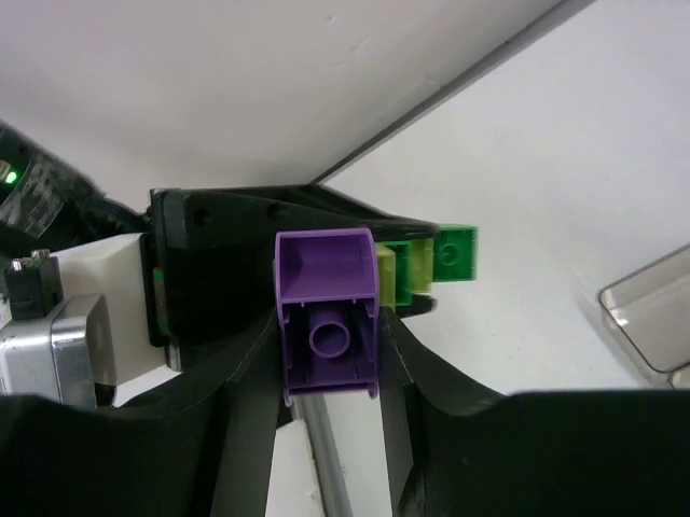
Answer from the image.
Along the camera's viewing axis, the point at <619, 248> is 16.4 inches out.
The point at <312, 56> sits 23.9 inches from the camera.
The point at <270, 16> appears at a camera distance of 21.6 inches.
